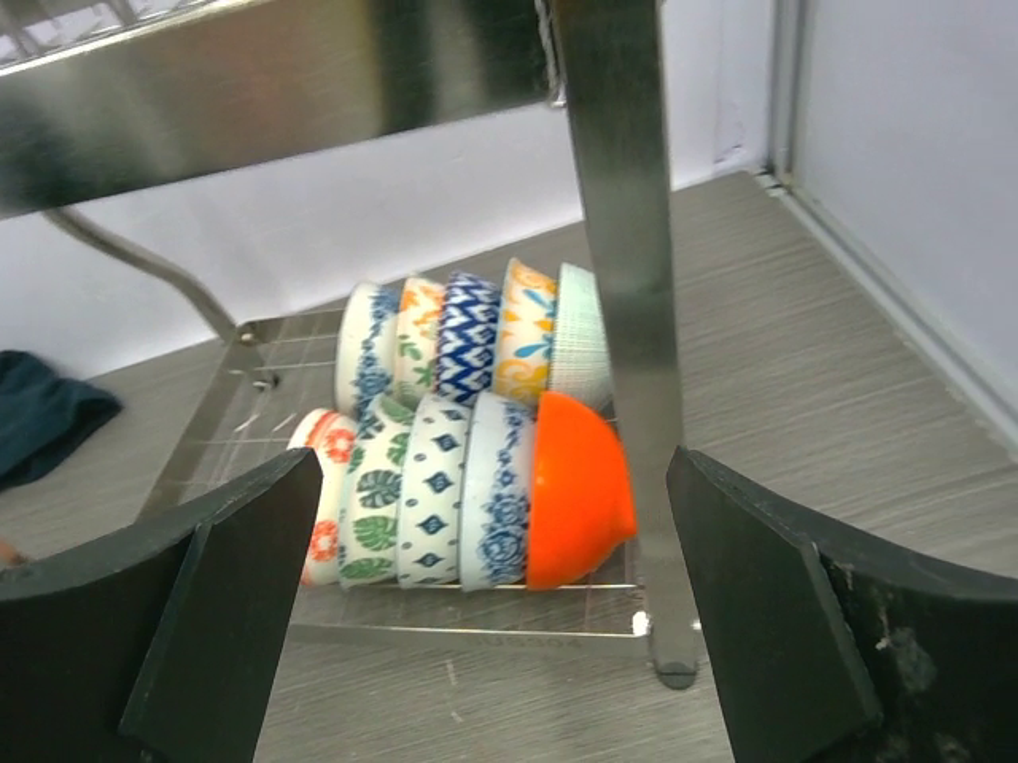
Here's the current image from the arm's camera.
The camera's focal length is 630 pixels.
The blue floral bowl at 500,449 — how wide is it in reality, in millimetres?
Roughly 34 millimetres

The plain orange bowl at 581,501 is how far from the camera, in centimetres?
Roughly 31.4 centimetres

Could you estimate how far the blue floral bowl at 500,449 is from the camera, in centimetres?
Roughly 32.2 centimetres

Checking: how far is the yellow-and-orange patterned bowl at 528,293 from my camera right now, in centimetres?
Roughly 39.9 centimetres

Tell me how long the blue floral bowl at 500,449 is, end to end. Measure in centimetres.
Roughly 10.2 centimetres

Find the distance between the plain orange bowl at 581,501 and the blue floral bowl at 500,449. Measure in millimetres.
Roughly 49 millimetres

